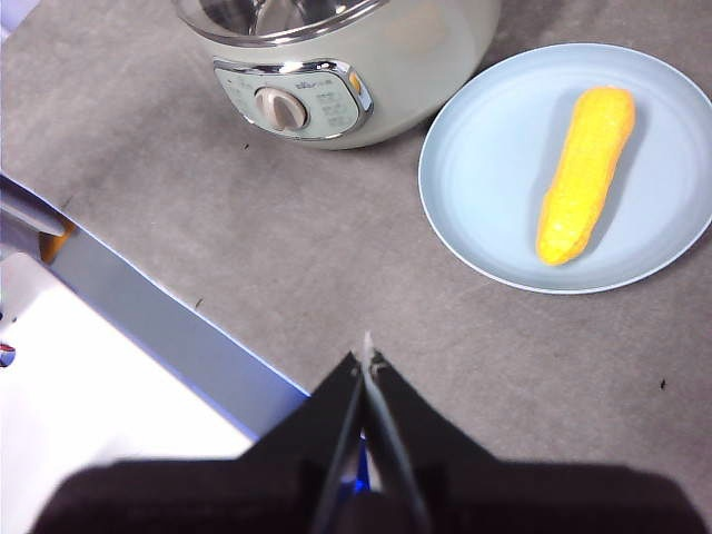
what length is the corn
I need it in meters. around 0.127 m
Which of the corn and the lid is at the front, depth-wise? the corn
